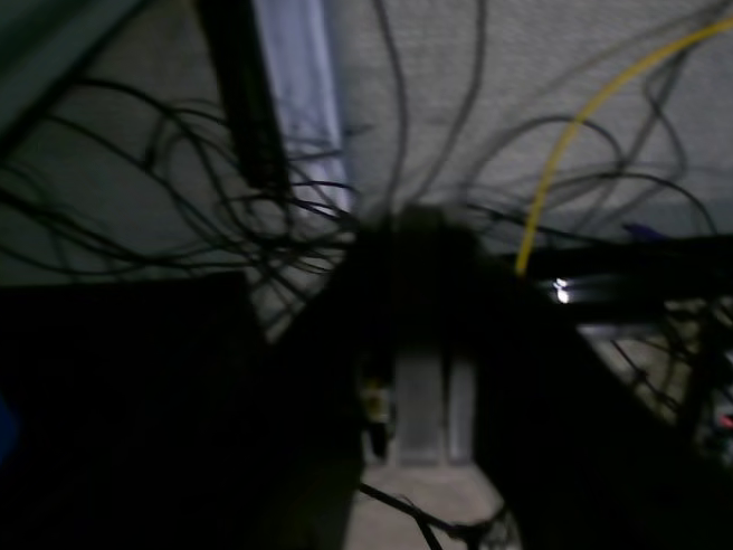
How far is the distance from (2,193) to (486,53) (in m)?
0.534

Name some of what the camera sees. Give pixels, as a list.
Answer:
- yellow cable [703,35]

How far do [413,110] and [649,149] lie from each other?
25.2 cm

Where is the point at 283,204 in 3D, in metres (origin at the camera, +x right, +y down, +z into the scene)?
(-0.087, -0.076, 0.676)

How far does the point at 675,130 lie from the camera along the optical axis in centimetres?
60.2

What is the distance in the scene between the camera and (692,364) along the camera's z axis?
0.721 metres

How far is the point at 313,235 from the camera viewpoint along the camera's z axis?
0.706 metres

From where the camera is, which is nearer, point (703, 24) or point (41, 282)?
point (703, 24)

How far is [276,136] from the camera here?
2.021ft

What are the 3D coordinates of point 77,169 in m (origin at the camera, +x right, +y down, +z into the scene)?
(-0.299, -0.110, 0.677)

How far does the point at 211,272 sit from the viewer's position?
0.761 metres

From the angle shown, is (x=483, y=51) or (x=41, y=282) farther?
(x=41, y=282)

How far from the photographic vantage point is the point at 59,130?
64.8cm

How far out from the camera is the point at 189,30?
1.864 feet

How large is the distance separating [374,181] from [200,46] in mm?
211

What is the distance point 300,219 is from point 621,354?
43.0 centimetres

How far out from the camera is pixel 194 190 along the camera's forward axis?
2.244 ft
